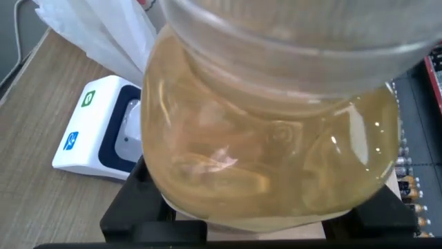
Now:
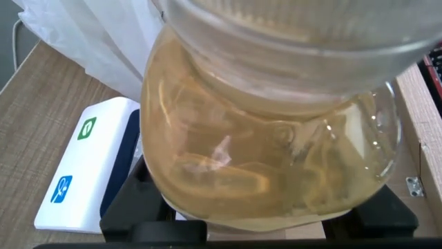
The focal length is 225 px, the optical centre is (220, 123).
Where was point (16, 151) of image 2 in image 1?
[37, 113]
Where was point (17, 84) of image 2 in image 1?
[35, 63]
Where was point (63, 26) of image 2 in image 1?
[69, 19]
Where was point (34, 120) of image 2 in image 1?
[49, 91]
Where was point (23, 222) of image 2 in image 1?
[44, 163]
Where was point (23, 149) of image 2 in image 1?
[41, 112]
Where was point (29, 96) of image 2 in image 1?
[44, 73]
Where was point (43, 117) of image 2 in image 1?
[55, 89]
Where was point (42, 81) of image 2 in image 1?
[53, 61]
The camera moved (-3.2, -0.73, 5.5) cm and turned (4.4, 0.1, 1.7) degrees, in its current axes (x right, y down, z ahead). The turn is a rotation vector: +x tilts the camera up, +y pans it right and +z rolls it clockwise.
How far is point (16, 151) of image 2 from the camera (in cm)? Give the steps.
Match in image 1: (37, 113)
Lens distortion: small
With the camera's turn undone = (37, 113) rotated by (-4.4, -0.1, -1.7) degrees = (36, 136)
Parallax in x = 36 - 16 = 20 px
Pixels from centre = 36 - 220 = -184 px
Depth = (focal length × move right - pixels from centre × move ahead) / parallax = (225 × (-3.2) - (-184) × 5.5) / 20 = (-720 - (-1012)) / 20 = 292 / 20 = 14.6 cm
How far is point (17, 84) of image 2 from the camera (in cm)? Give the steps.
Match in image 1: (35, 63)
Lens distortion: small
With the camera's turn undone = (35, 63) rotated by (-4.4, -0.1, -1.7) degrees = (36, 86)
Parallax in x = 36 - 17 = 19 px
Pixels from centre = 36 - 220 = -184 px
Depth = (focal length × move right - pixels from centre × move ahead) / parallax = (225 × (-3.2) - (-184) × 5.5) / 19 = (-720 - (-1012)) / 19 = 292 / 19 = 15.4 cm
